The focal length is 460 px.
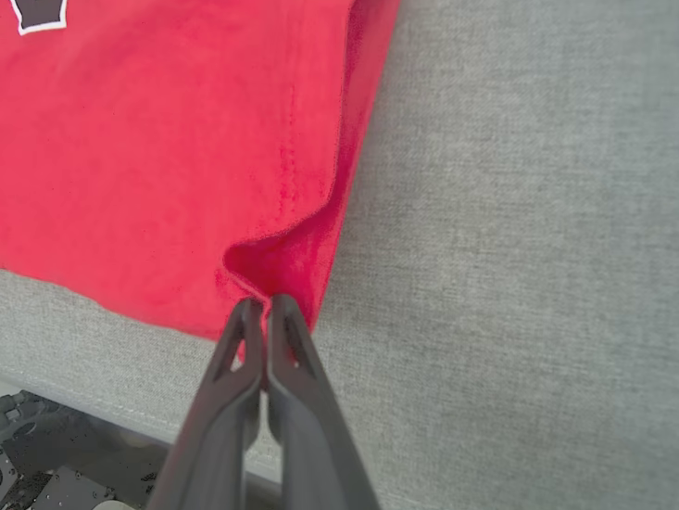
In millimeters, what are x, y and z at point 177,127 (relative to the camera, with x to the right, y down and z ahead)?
(-54, -43, 145)

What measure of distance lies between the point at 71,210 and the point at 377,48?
0.393 feet

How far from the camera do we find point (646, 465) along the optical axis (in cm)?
12.3

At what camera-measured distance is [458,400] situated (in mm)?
136

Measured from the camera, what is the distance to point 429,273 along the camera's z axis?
140 mm

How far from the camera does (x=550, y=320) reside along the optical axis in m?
0.131

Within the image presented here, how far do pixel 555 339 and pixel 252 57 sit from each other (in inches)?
4.65

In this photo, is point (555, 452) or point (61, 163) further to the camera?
point (61, 163)

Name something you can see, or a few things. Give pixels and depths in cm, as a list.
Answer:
- grey fabric-covered table [592, 176]: 13.0 cm

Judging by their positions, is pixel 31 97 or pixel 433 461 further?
pixel 31 97

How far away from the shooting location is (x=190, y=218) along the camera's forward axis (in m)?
0.143

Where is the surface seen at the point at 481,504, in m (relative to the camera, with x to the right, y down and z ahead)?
(0.037, 0.067, 0.132)

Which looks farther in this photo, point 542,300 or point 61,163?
point 61,163

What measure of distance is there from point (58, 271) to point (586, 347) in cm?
16.9

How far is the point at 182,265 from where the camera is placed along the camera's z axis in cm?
14.2

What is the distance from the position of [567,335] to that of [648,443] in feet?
0.099

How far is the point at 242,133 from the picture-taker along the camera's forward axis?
14.0 cm

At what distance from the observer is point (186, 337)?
159 mm
